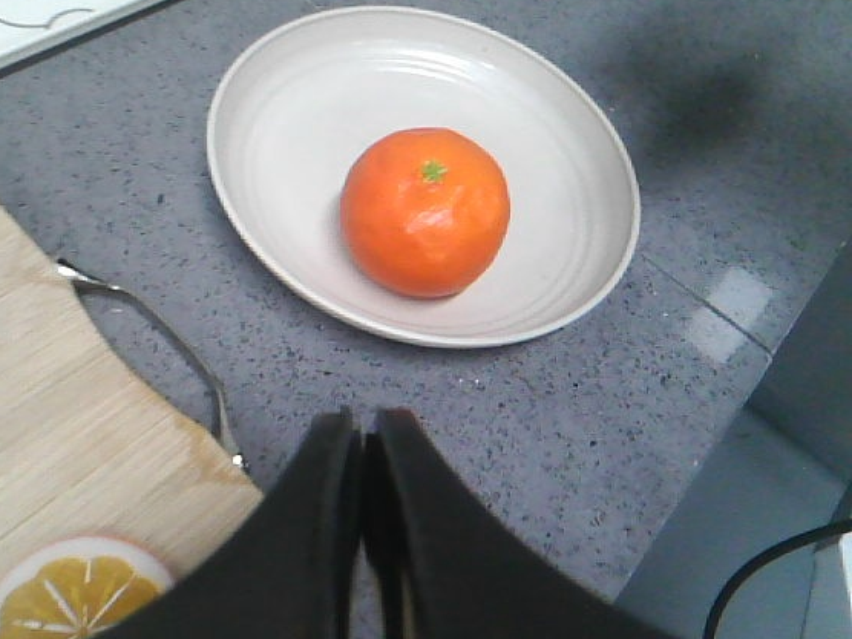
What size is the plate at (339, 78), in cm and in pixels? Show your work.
Physical size ≈ 19.7 cm
Edges: (211, 107), (633, 248)
Size in the image = √((633 - 211)² + (248 - 107)²) = 445 px
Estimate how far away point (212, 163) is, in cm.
31.6
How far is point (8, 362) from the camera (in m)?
0.265
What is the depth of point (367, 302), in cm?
32.5
